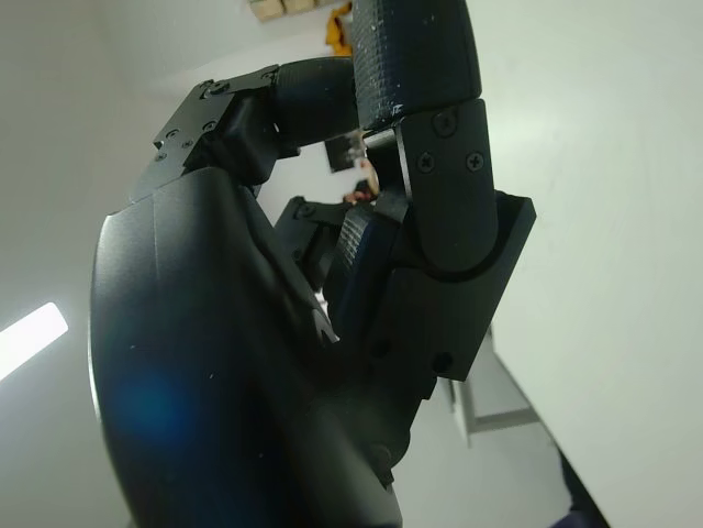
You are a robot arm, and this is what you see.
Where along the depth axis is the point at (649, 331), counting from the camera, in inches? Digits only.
11.2

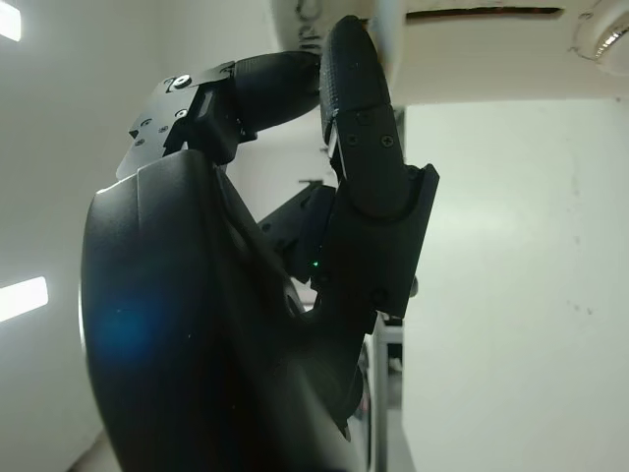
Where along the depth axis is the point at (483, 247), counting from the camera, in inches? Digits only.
11.9

